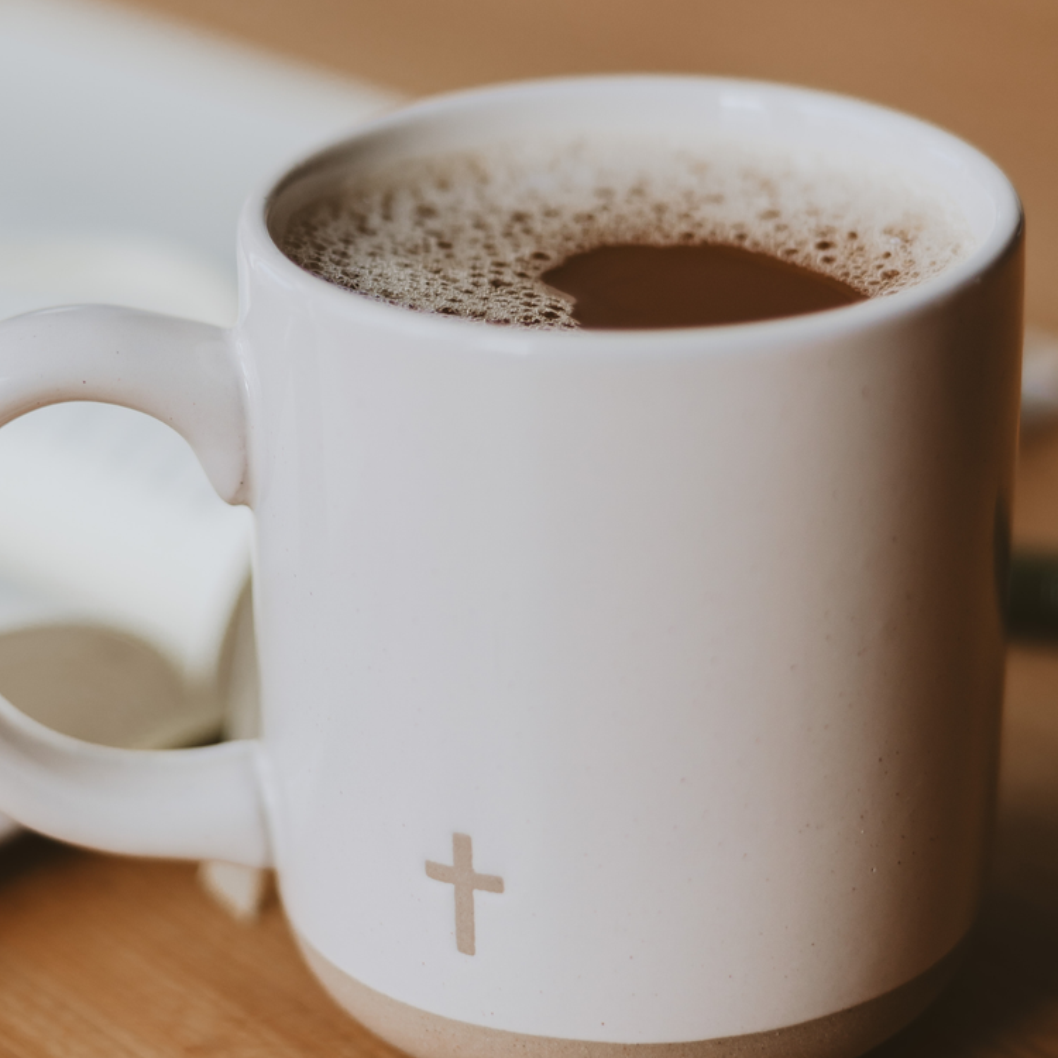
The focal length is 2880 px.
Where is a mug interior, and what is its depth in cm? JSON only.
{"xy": [698, 130], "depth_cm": 34.9}
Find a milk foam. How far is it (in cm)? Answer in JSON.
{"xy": [590, 206], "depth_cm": 34.9}
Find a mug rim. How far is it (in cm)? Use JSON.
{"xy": [628, 336], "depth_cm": 28.2}
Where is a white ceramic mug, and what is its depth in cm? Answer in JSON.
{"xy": [556, 627], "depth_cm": 29.3}
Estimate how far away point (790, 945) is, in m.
0.309
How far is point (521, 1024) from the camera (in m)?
0.313
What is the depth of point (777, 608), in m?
0.294
